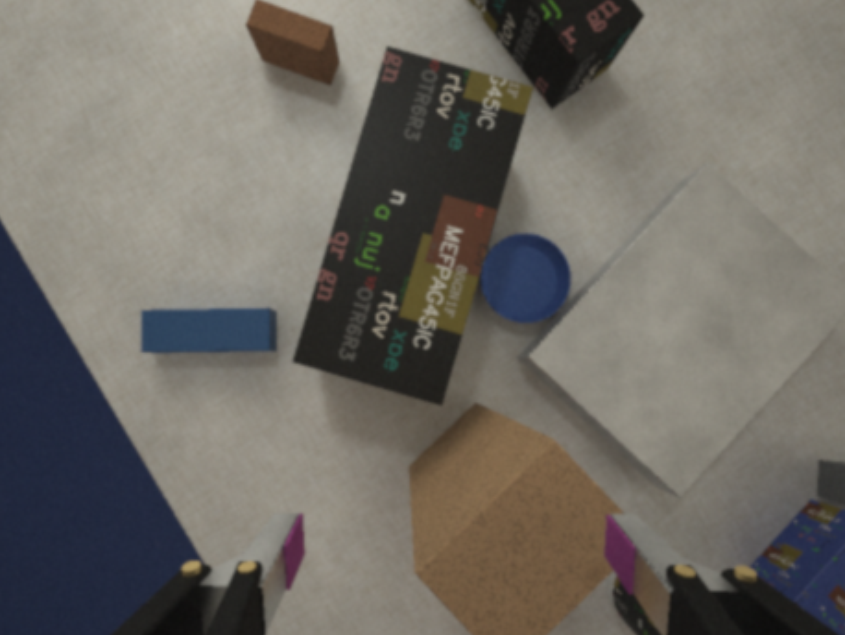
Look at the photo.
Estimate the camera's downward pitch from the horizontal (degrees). 83
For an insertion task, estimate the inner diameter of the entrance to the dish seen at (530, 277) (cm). 7.5
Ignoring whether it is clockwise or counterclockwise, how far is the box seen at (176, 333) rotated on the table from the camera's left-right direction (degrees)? 1
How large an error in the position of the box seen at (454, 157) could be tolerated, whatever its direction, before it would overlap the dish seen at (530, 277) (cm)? 0.7
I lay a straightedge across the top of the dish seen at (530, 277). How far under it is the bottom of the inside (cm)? 1.3
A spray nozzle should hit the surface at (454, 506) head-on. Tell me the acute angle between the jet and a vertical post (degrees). 90
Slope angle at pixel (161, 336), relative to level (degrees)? 0
